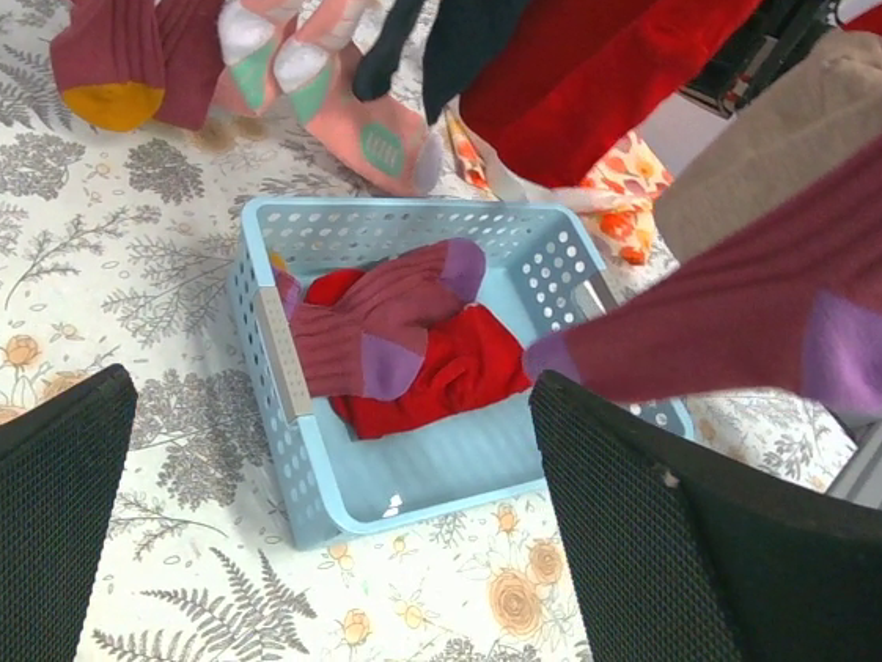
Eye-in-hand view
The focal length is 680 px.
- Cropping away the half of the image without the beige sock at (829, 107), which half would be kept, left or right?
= right
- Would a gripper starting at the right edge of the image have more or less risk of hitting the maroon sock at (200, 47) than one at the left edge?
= less
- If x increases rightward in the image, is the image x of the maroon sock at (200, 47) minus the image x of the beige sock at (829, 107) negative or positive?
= negative
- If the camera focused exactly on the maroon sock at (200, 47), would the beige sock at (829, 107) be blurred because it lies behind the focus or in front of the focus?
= in front of the focus
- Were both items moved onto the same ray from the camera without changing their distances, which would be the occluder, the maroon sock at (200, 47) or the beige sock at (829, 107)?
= the beige sock
